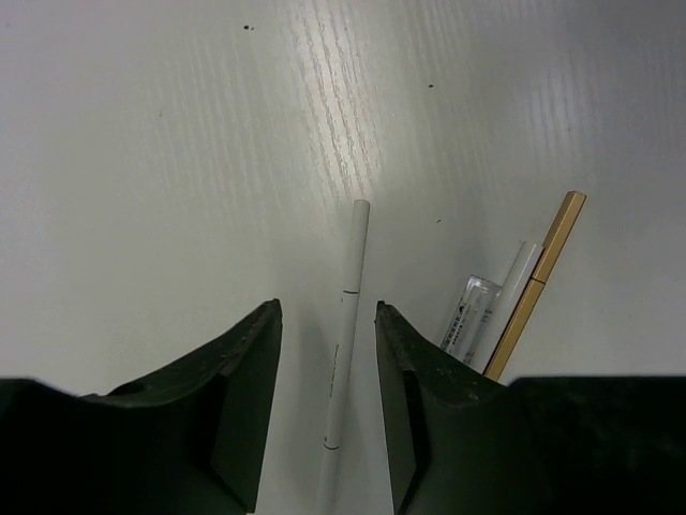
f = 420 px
**Question:** Does the white pencil at (x=360, y=208) appear on the right-hand side relative to the gripper?
**Answer:** Yes

**Question:** Approach-axis distance from fingertips to the white pencil at (x=360, y=208), please.
**Answer:** The white pencil at (x=360, y=208) lies ahead of the gripper tips, along the gripper axis, by 2.0 in.

